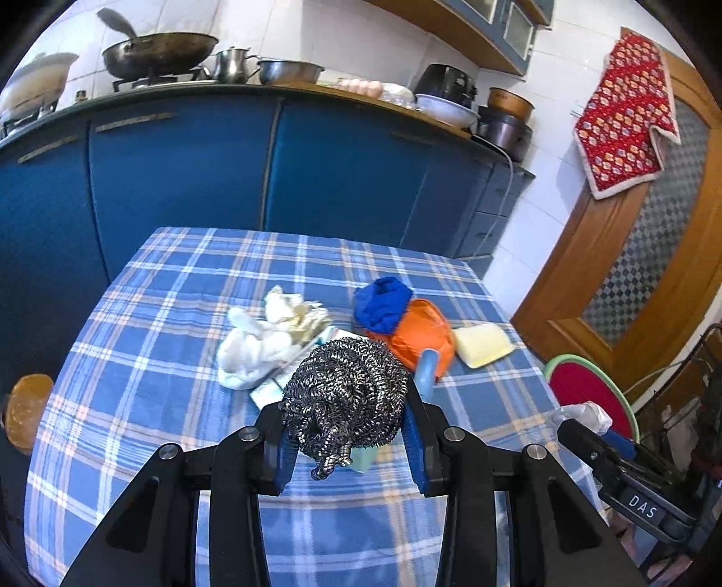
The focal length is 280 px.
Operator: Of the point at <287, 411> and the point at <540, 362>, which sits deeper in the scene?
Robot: the point at <540, 362>
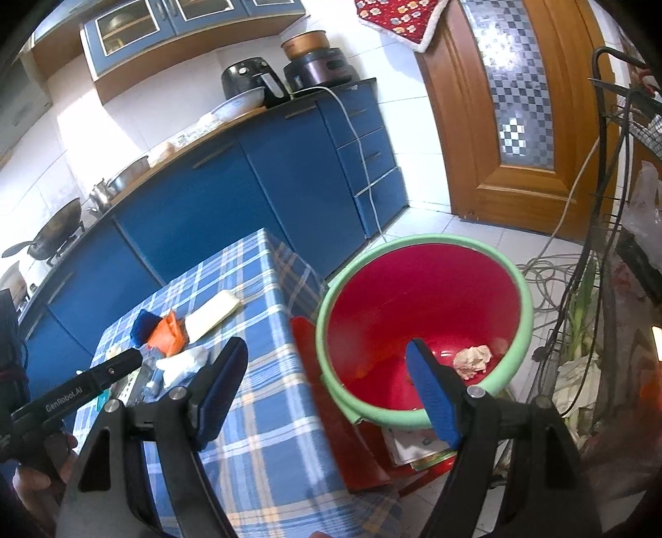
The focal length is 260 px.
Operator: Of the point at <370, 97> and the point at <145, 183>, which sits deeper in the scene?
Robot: the point at <370, 97>
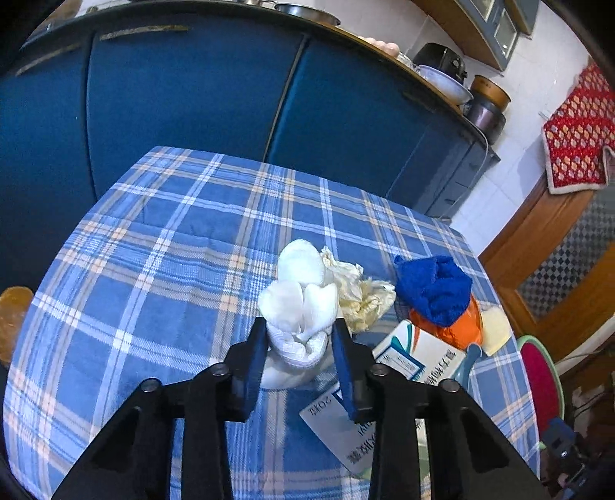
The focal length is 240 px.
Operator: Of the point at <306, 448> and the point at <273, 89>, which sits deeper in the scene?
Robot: the point at <273, 89>
